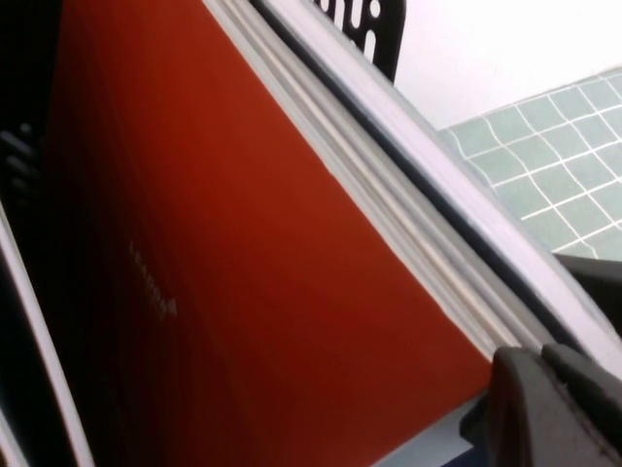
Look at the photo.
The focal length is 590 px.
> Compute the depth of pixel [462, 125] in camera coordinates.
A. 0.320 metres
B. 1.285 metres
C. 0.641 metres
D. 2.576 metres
C
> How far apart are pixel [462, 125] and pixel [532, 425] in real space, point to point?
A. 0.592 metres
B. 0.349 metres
A
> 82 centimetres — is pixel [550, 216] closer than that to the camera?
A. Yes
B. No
A
